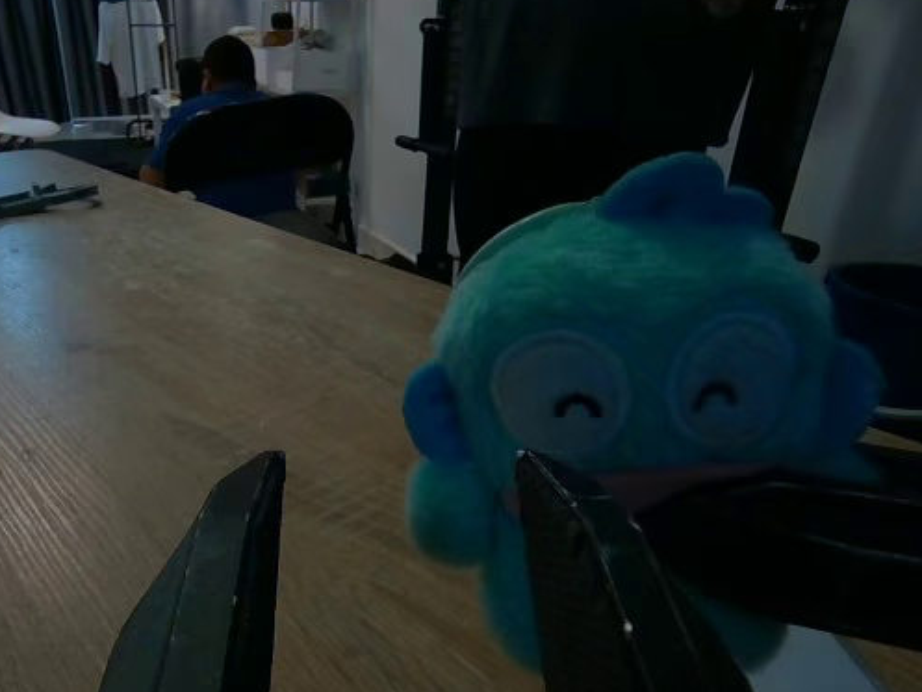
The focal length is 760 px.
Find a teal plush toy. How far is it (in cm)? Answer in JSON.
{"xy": [639, 336], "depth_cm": 13.2}
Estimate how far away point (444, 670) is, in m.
0.21
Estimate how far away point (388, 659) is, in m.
0.22
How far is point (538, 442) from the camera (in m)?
0.14
